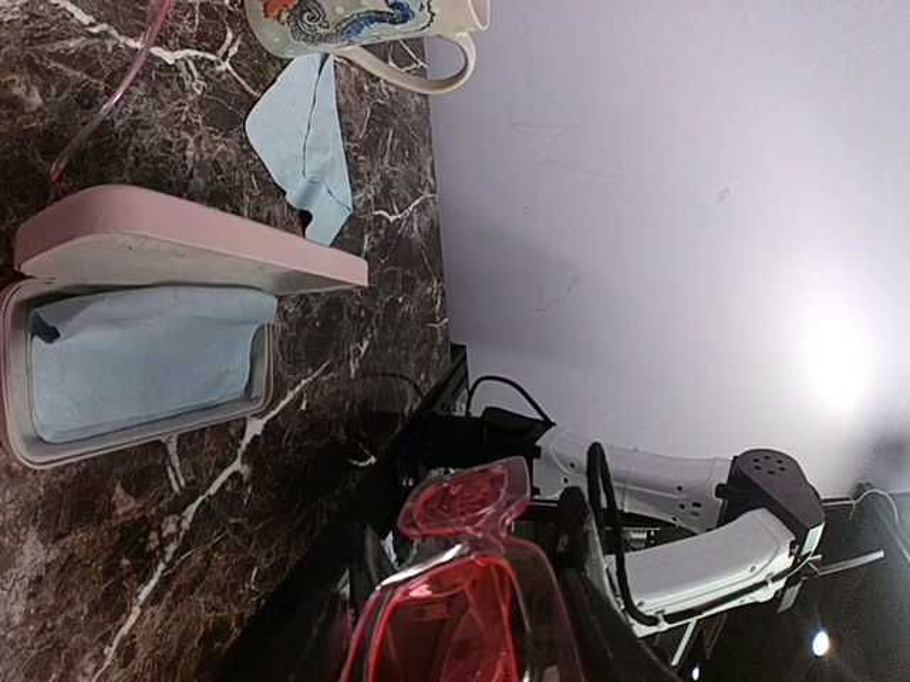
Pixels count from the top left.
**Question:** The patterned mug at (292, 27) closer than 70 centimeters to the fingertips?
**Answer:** yep

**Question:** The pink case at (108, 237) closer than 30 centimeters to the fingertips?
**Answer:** yep

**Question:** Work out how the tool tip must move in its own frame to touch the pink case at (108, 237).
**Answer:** left by 9.1 centimeters; up by 6.9 centimeters; forward by 4.5 centimeters

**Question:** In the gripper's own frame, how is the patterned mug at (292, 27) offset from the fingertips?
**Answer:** left by 9.5 centimeters; up by 16.3 centimeters; forward by 23.7 centimeters

